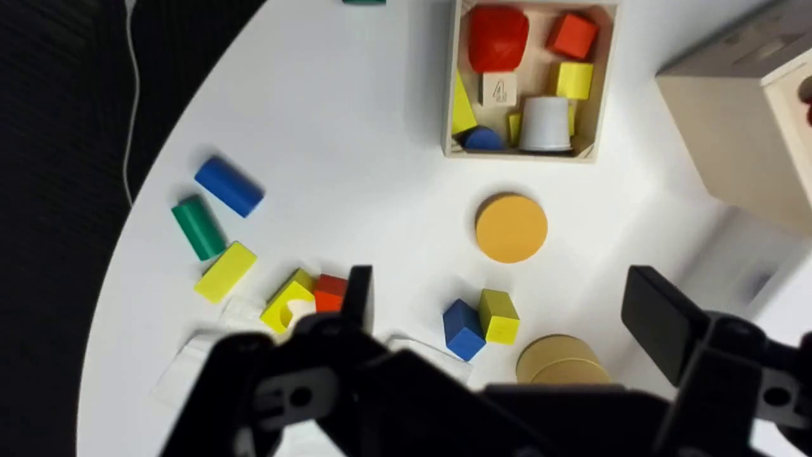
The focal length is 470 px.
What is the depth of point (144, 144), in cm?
117.3
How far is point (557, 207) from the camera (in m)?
0.484
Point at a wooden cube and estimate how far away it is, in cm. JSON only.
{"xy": [331, 286], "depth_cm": 48.4}
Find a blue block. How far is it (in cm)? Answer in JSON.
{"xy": [460, 318], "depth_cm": 47.3}
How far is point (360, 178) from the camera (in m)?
0.470
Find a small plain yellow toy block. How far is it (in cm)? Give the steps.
Pixel: (232, 265)
Edge pixels: (204, 296), (246, 249)
Size in pixels = sqrt((246 - 204)^2 + (296 - 249)^2) = 63 px
Real size: about 6.4 cm
Depth = focal length * real size / size in pixels = 470 * 6.4 / 63 = 47.7 cm
